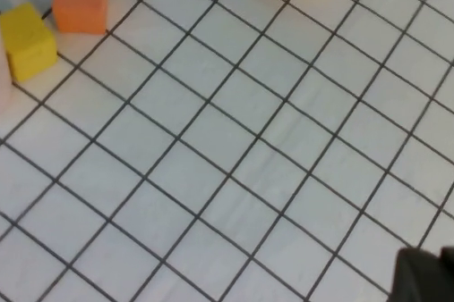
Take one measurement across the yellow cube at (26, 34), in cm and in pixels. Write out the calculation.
True size ≈ 5.0 cm
Endpoints: (19, 6), (37, 72)
Size in the image = √((37 - 19)² + (72 - 6)²) = 68 px
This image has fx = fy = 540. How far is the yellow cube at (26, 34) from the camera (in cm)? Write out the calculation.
Depth = focal length · true size / size in the image = 540 · 5.0 / 68 = 39.7 cm
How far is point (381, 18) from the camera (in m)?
0.484
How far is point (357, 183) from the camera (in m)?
0.429
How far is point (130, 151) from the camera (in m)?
0.411
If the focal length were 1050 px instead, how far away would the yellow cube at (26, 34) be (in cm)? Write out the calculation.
Depth = focal length · true size / size in the image = 1050 · 5.0 / 68 = 77.2 cm
